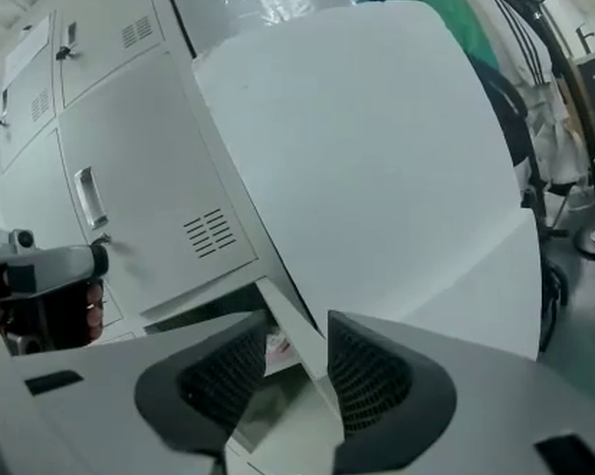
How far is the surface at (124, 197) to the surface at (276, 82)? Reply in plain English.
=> That's roughly 30.5 cm.
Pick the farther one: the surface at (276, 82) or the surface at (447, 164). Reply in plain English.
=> I'd go with the surface at (447, 164).
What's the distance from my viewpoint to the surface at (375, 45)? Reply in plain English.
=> 26.5 cm, roughly.
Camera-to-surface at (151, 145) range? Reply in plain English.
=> Depth: 29.6 cm.
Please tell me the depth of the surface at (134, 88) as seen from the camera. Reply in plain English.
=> Around 27.5 cm.
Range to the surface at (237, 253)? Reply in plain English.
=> Its depth is about 34.1 cm.
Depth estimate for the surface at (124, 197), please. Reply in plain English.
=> I'd say 29.7 cm.
